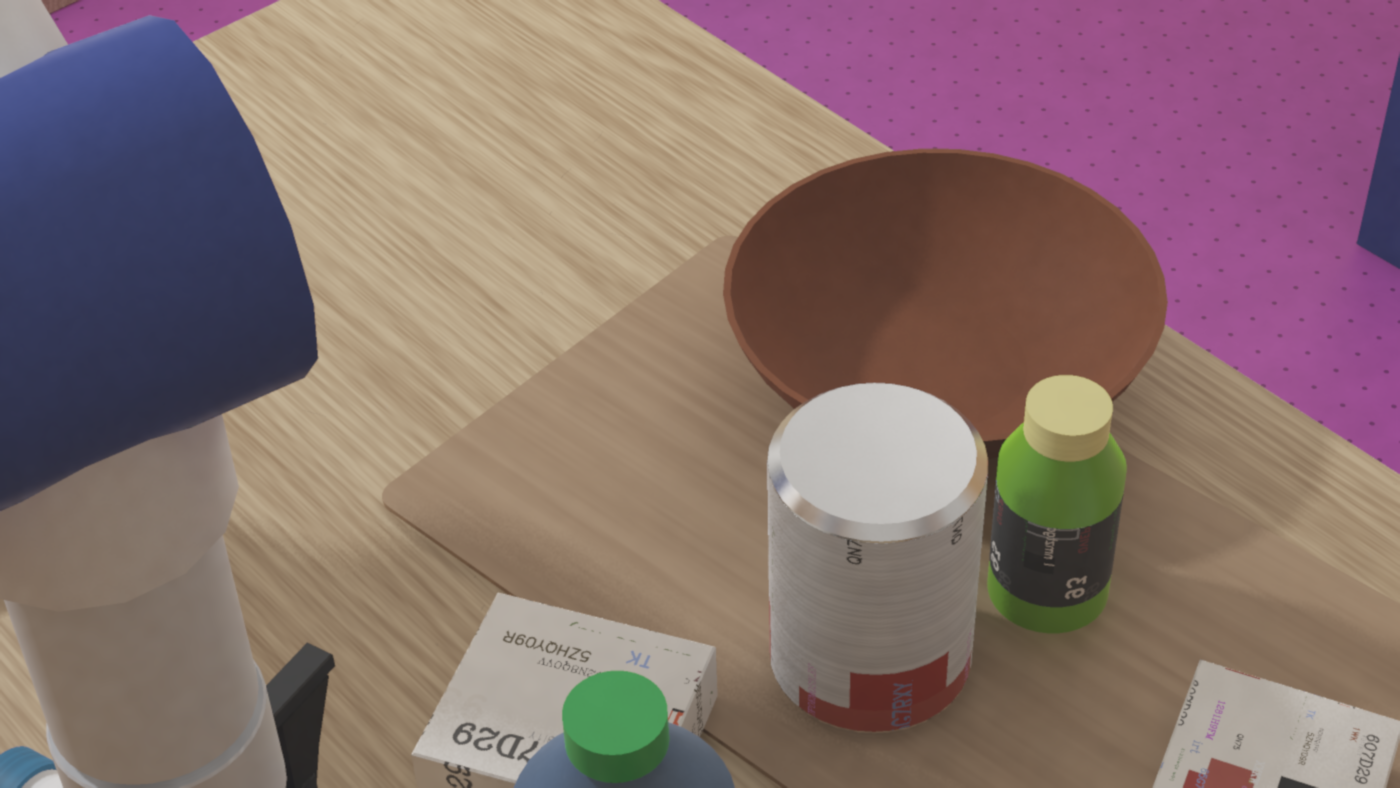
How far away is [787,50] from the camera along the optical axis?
2.71 m

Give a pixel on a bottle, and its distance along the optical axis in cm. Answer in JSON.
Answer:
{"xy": [1057, 509], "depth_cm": 80.4}

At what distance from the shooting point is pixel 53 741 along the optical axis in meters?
0.58

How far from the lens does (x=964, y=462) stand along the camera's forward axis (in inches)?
30.03

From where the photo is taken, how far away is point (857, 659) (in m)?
0.79

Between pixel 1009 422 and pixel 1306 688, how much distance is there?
0.540 ft

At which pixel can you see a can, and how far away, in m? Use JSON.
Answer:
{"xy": [874, 555], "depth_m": 0.749}

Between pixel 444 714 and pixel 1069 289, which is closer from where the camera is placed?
pixel 444 714

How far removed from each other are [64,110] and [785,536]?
14.09 inches

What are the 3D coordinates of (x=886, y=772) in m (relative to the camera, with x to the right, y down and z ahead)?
(0.066, 0.134, 0.808)

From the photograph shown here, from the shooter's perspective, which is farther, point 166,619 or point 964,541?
point 964,541

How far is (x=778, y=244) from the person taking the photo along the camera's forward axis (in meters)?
0.96

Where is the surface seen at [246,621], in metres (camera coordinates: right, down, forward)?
(-0.173, 0.087, 0.870)

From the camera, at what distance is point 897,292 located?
98.2 cm

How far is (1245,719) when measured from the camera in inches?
30.94

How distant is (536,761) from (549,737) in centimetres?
10.7

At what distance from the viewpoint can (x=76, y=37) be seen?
276.6 cm

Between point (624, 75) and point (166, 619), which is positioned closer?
point (166, 619)

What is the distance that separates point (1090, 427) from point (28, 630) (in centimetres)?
38.9
